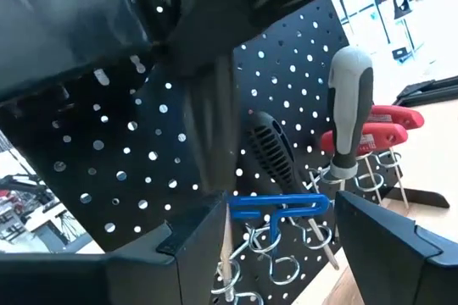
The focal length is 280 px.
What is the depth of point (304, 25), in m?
0.263
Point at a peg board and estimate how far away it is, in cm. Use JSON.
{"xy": [100, 142], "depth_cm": 16.5}
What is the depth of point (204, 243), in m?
0.075
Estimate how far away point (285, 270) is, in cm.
25.8
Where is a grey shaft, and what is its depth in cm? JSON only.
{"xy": [351, 69], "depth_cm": 17.3}
